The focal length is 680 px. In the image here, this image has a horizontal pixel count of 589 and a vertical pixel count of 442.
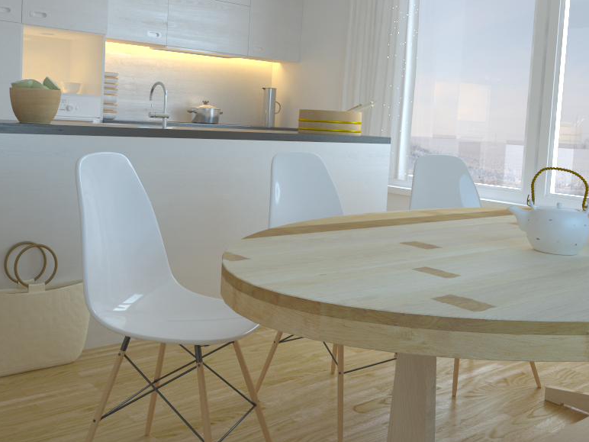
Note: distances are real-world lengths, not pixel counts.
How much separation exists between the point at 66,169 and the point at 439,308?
200 centimetres

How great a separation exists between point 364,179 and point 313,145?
0.46m

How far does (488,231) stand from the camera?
2.00 meters

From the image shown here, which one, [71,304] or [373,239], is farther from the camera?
[71,304]

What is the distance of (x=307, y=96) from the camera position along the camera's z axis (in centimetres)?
601

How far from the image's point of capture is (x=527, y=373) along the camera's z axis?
9.78ft

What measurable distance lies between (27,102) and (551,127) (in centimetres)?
328

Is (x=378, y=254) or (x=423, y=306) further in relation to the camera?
(x=378, y=254)

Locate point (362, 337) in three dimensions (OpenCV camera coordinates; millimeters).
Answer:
(109, 186, 1111)

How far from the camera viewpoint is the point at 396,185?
212 inches

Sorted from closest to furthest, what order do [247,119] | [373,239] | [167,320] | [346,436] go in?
[373,239], [167,320], [346,436], [247,119]

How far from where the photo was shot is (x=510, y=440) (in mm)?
2347

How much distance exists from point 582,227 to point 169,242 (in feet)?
6.27

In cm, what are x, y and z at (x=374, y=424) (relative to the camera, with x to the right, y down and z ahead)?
(27, 69, 239)

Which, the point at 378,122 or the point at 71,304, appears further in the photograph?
the point at 378,122

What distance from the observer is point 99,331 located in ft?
9.61

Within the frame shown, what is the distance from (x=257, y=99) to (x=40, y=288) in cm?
403

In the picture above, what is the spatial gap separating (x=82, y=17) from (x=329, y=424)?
3329 millimetres

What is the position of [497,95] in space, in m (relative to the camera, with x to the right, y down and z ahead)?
(1.42, -0.88, 4.71)

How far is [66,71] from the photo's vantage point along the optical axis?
198 inches

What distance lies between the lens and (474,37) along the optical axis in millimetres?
4819

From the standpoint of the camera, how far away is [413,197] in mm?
2990

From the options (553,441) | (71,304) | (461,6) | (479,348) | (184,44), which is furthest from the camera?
(184,44)
